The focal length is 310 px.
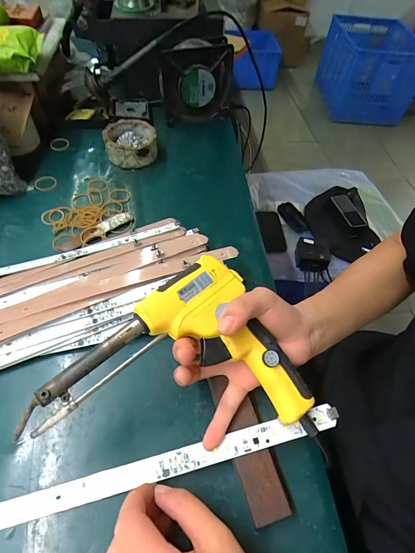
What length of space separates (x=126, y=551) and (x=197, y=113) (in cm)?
60.1

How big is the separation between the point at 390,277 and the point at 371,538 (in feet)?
0.918

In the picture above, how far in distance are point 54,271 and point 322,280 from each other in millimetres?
697

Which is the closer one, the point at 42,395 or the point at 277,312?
the point at 42,395

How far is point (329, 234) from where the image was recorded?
87.4 cm

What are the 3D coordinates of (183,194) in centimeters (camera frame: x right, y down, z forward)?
(-3.6, -12.4, 46.5)

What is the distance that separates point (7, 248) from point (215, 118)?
41.9 cm

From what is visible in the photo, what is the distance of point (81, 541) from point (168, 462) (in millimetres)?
79

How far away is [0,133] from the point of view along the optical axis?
0.445 metres

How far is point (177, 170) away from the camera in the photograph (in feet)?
1.671

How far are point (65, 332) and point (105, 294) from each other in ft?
0.174

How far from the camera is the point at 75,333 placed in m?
0.309

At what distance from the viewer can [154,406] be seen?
0.287 m

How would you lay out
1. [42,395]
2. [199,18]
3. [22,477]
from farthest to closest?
[199,18] → [22,477] → [42,395]

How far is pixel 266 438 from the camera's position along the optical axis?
0.251 m

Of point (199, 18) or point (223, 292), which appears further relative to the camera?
point (199, 18)

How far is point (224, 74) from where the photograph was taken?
20.99 inches

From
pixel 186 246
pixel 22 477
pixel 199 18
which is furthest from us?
pixel 199 18

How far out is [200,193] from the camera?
0.467 m

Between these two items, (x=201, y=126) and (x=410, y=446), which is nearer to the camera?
(x=410, y=446)

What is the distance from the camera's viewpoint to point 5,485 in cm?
24.4

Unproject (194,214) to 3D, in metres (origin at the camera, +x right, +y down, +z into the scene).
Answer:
(-0.018, -0.087, 0.434)

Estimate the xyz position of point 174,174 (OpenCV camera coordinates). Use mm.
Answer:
(-53, -164, 501)
